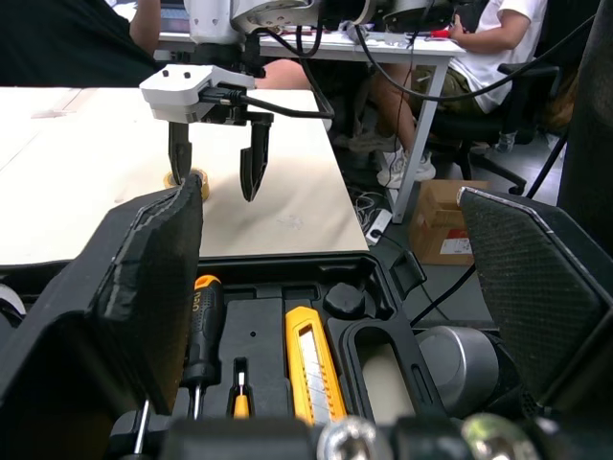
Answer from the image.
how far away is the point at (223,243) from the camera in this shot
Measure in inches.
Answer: 13.6 in.
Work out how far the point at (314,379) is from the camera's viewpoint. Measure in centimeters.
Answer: 22.4 cm.
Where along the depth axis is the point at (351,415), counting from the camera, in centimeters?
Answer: 21.1 cm.
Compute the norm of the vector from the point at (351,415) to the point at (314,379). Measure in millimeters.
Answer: 29 mm.
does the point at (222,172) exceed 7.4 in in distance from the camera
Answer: Yep.
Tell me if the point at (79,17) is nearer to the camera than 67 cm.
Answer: Nope.
